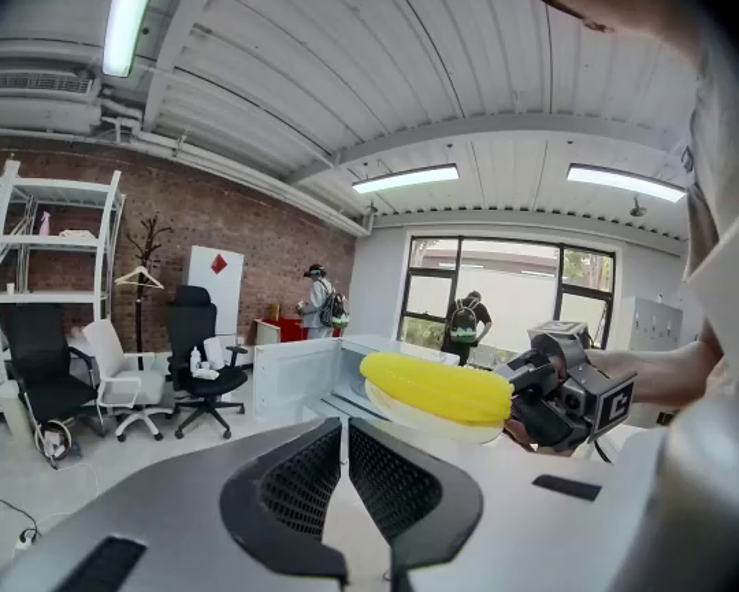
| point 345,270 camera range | 455.9 centimeters. |
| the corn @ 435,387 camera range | 18.7 centimeters. |
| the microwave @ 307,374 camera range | 70.5 centimeters. |
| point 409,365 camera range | 21.1 centimeters. |
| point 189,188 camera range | 186.0 centimeters. |
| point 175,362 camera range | 113.9 centimeters. |
